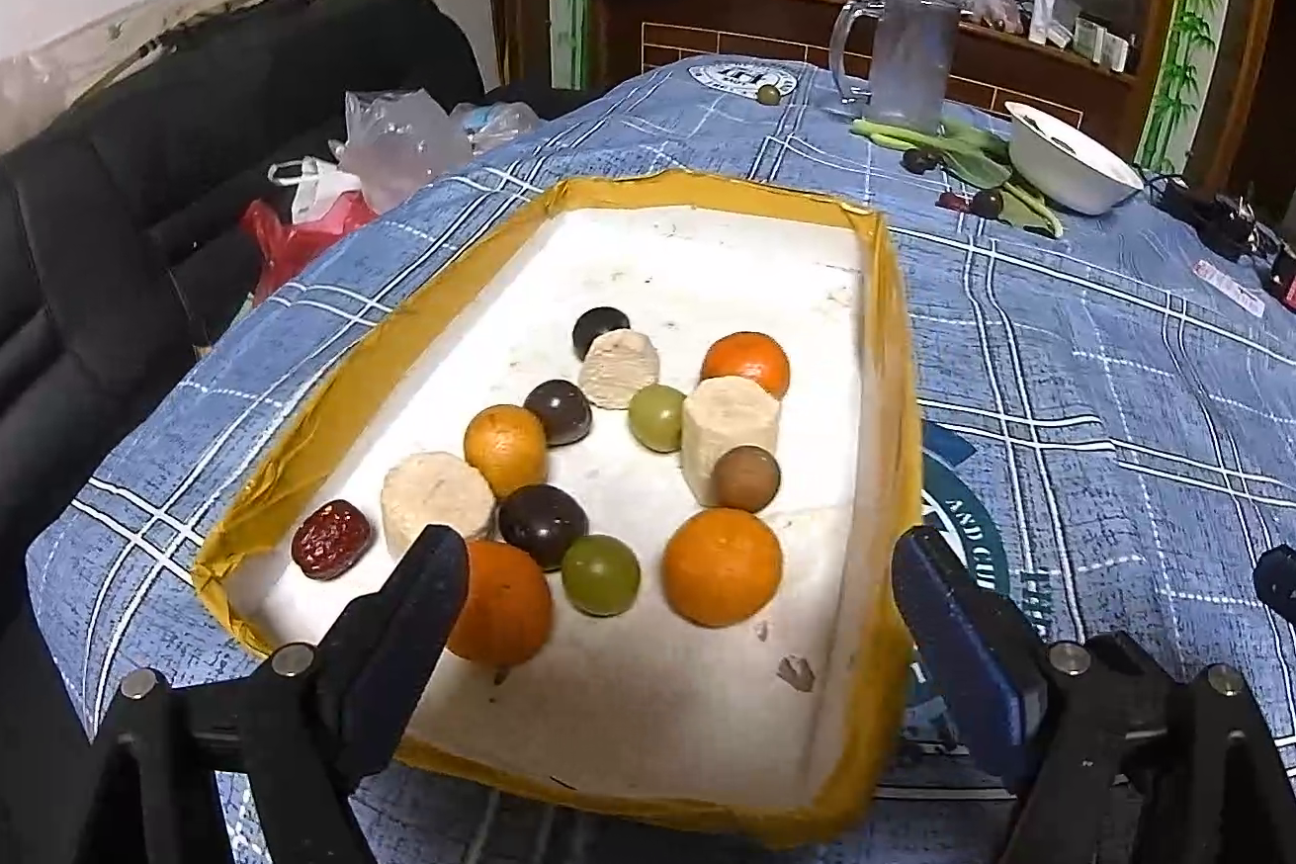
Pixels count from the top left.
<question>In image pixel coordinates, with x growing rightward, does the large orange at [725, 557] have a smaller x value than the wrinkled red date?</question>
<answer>no</answer>
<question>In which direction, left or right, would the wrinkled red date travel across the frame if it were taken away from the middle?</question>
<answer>left</answer>
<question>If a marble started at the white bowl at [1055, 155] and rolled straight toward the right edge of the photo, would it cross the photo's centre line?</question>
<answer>no</answer>
